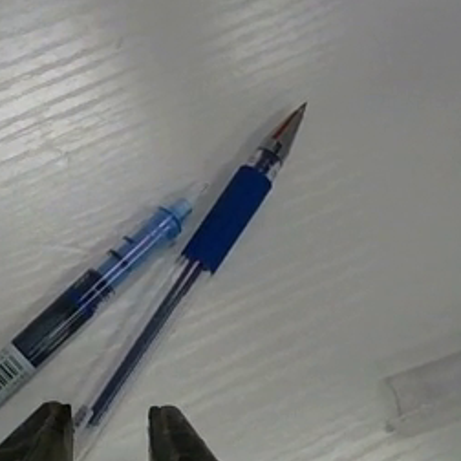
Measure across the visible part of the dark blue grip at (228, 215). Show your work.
Actual size ≈ 2.9 cm
Endpoints: (198, 262), (259, 171)
Apparent size = √((259 − 198)² + (262 − 171)²) = 110 px
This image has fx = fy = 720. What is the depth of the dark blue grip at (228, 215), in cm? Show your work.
Distance from the camera = focal length × actual size ÷ apparent size = 720 × 2.9 ÷ 110 = 19.0 cm
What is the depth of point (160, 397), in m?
0.188
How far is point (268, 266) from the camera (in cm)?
19.4
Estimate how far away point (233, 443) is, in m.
0.191
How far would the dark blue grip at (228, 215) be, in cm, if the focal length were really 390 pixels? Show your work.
Distance from the camera = focal length × actual size ÷ apparent size = 390 × 2.9 ÷ 110 = 10.3 cm
